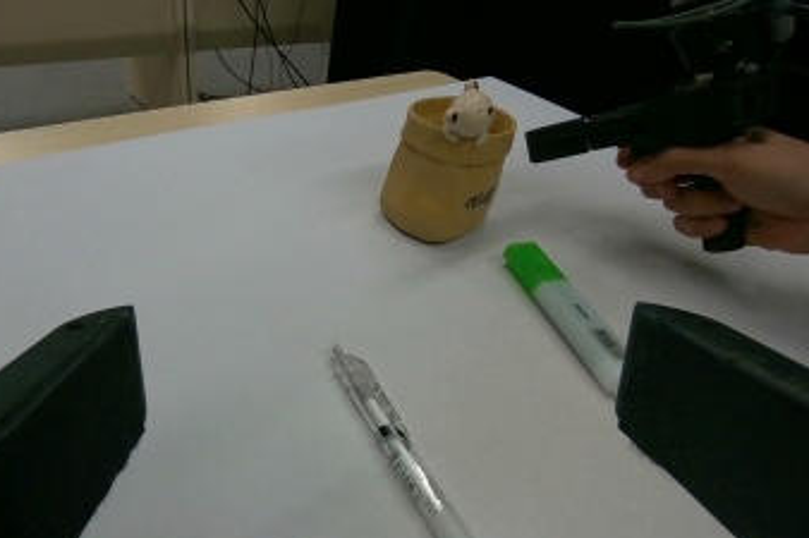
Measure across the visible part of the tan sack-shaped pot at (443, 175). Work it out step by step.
Physical size ~ 7.2 cm
Edge pixels: (395, 152), (497, 186)
Size in the image = sqrt((497 - 395)**2 + (186 - 152)**2) = 108 px
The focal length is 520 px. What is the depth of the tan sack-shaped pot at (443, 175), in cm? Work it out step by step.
Distance from the camera = focal length * physical size / size in the image = 520 * 7.2 / 108 = 34.7 cm
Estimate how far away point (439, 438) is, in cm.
23.6
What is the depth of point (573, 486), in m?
0.225
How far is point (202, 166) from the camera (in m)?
0.402
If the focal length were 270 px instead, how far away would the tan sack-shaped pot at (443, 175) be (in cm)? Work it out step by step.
Distance from the camera = focal length * physical size / size in the image = 270 * 7.2 / 108 = 18.0 cm
